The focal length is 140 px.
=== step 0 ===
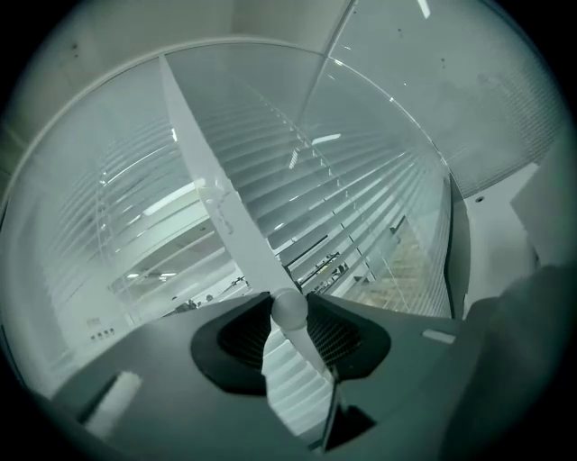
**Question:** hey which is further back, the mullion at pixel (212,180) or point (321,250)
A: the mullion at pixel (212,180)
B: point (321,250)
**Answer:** B

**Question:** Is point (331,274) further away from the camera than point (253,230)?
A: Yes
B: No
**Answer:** A

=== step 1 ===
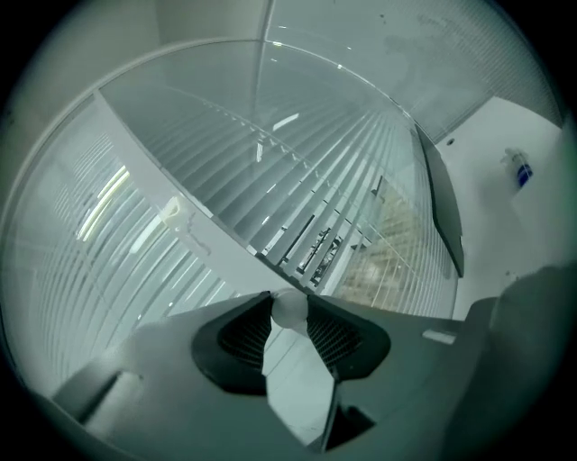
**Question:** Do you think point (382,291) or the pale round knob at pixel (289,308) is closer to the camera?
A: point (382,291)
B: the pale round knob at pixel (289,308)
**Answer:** B

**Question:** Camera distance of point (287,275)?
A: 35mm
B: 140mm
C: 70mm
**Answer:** B

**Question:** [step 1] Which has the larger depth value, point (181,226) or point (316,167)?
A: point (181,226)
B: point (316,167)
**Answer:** B

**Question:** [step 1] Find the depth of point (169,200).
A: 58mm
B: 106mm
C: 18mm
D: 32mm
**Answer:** B

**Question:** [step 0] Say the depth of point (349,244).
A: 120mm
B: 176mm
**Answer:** B

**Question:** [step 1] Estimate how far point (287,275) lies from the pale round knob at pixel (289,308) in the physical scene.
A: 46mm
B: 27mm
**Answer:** A

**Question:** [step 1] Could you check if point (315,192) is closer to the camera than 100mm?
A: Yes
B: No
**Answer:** B

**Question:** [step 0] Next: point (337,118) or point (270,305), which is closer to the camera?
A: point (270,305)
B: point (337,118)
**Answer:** A

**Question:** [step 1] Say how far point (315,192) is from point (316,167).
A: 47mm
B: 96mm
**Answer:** A

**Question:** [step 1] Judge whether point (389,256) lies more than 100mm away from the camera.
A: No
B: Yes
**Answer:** B

